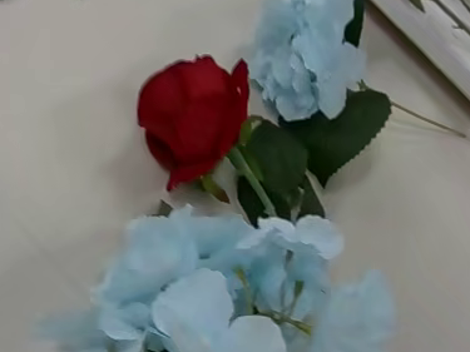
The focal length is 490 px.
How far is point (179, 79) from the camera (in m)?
0.289
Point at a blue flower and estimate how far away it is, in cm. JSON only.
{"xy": [224, 315], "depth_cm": 20.1}
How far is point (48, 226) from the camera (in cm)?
27.3
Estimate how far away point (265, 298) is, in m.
0.241
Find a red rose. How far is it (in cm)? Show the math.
Position in the image: (194, 117)
Endpoints: (138, 123), (245, 123)
Apparent size = 245 - 138 = 107 px
Real size ≈ 6.7 cm
Depth = focal length × real size / apparent size = 490 × 6.7 / 107 = 30.7 cm
